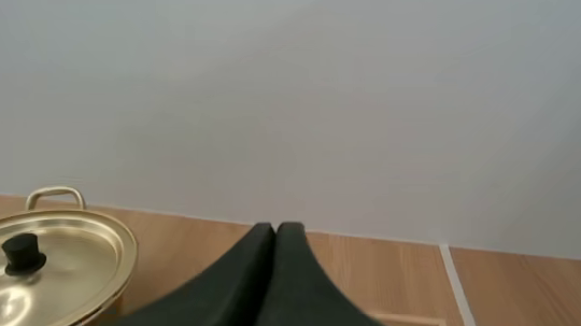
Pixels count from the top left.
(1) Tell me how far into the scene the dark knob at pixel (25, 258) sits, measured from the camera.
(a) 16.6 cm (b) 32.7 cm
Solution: b
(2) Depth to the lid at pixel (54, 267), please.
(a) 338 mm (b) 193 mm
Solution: a
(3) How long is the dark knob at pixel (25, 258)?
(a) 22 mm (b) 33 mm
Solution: b
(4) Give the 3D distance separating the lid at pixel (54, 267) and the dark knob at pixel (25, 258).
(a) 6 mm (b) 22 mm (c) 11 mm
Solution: b
